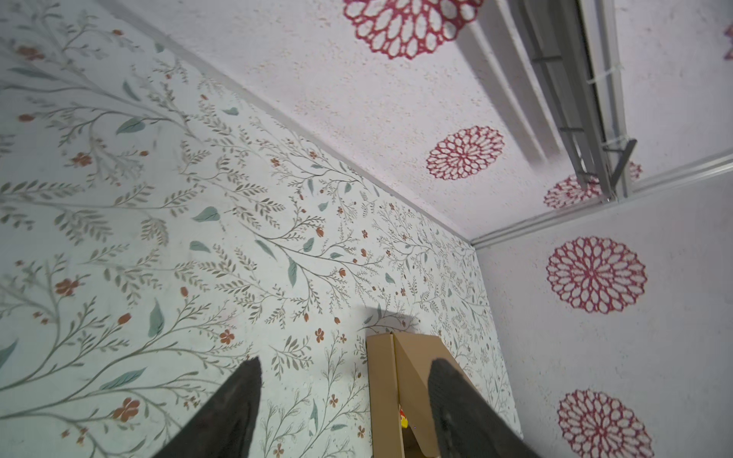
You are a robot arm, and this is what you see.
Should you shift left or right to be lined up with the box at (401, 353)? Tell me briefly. The box? right.
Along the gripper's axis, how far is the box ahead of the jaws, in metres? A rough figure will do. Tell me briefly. Close to 0.19 m.
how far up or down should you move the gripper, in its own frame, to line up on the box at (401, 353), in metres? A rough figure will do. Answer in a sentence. It's 0.23 m down in the gripper's frame.
